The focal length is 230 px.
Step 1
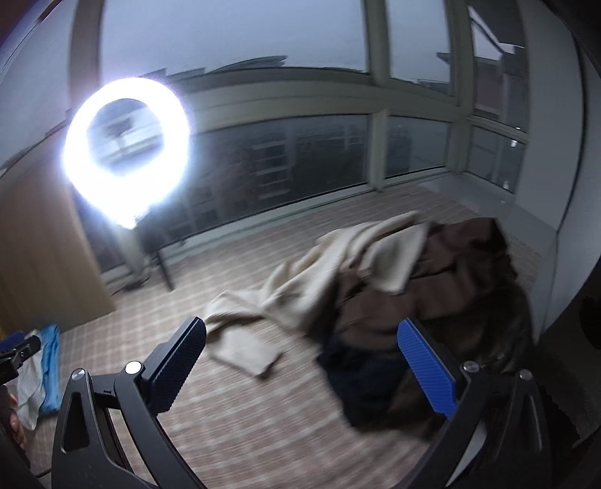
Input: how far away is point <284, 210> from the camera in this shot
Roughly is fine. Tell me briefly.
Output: 0.69 meters, roughly.
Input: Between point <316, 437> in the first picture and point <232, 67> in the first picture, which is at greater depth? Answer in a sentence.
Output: Point <232, 67> in the first picture is deeper.
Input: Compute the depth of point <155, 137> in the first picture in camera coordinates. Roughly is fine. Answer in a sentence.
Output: I'd say 0.35 meters.
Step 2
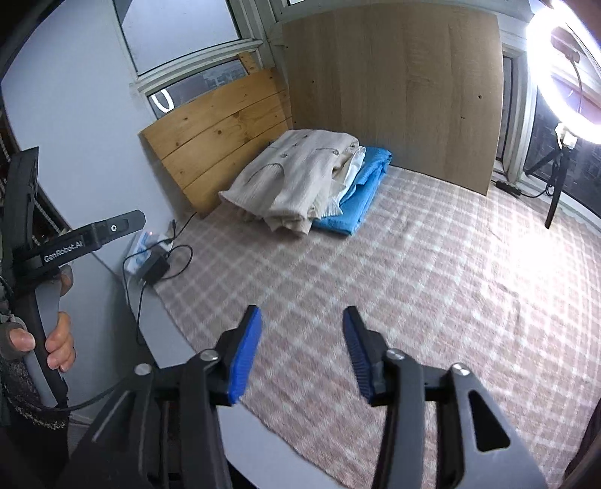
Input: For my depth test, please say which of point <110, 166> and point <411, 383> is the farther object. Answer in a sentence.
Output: Point <110, 166> is the more distant one.
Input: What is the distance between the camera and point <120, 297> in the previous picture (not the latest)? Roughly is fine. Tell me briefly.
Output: Approximately 0.42 meters.
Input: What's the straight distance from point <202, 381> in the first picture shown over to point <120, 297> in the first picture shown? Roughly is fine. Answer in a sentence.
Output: It comes to 0.33 meters.
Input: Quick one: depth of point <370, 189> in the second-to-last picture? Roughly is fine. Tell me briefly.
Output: About 0.81 meters.
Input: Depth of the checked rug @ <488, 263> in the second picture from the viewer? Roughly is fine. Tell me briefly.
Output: Around 0.28 meters.
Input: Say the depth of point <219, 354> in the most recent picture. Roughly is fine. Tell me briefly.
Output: Close to 0.08 meters.
